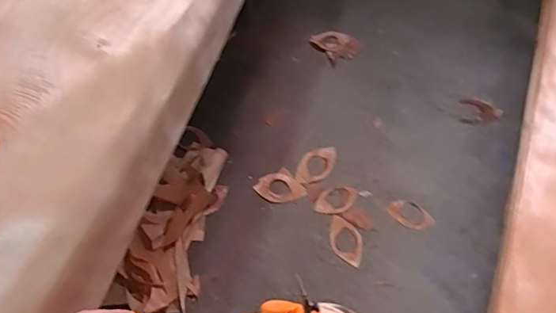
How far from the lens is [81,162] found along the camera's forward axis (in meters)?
0.759

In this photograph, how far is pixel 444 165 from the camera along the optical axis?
164.1 cm

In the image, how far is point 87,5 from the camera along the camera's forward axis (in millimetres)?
879

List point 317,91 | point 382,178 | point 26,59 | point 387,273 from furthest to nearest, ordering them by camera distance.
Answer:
point 317,91
point 382,178
point 387,273
point 26,59

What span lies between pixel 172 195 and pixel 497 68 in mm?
1396

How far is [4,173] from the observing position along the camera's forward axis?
2.370ft

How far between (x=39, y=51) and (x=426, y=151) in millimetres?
1305

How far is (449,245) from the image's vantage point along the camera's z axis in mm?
1453

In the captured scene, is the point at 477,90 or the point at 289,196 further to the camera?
the point at 477,90

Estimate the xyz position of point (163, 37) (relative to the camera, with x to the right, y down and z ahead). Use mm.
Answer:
(-225, -234, 879)

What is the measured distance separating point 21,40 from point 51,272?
0.438 metres

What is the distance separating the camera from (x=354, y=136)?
1650mm

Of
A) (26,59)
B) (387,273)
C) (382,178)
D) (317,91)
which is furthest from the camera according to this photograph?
(317,91)

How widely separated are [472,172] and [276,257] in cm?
77.0

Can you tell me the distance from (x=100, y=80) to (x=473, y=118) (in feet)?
4.548

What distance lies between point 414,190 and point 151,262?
0.895m

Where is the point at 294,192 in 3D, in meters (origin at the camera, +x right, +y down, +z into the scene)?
(0.055, 0.123, 1.532)

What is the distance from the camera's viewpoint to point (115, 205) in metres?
0.780

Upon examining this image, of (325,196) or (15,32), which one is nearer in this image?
(15,32)

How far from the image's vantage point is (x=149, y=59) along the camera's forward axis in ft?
2.829

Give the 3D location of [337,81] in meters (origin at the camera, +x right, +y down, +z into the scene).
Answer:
(0.230, -0.294, 1.763)

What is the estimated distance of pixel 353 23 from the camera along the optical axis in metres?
1.910

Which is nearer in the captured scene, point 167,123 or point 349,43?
point 167,123
